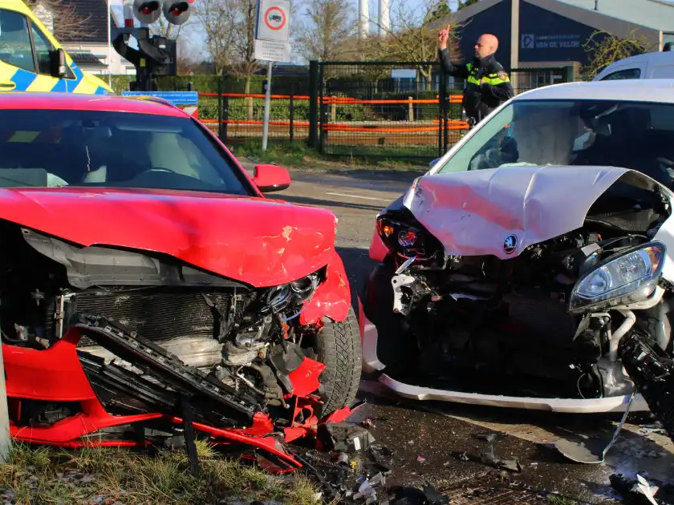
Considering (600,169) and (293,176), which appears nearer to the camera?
(600,169)

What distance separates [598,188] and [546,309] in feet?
2.15

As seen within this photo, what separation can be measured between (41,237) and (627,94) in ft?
12.9

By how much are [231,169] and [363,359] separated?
132 centimetres

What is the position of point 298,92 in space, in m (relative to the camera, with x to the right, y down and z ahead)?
(-0.90, -3.72, 21.55)

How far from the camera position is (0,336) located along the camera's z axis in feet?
11.7

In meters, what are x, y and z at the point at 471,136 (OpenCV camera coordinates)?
(0.90, -0.77, 6.15)

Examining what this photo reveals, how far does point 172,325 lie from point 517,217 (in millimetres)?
1847

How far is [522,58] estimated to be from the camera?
41.7 meters

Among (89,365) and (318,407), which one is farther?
(318,407)

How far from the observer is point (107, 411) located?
3.70 metres

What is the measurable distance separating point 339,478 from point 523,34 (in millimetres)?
40008

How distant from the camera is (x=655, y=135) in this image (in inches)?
219

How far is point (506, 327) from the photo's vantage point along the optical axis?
4.81 m

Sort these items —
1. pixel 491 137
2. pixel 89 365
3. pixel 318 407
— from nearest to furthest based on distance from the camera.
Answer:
pixel 89 365, pixel 318 407, pixel 491 137

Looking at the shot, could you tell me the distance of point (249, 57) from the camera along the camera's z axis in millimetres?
36492

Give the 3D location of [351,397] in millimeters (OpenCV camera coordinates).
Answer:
(73, 713, 4558)

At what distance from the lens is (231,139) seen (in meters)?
21.3

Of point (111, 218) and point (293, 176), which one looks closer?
point (111, 218)

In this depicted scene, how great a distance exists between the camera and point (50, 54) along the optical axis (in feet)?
37.1

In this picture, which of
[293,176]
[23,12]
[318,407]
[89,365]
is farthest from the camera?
[293,176]

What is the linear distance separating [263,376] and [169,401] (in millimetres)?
479

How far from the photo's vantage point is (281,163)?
59.6 ft
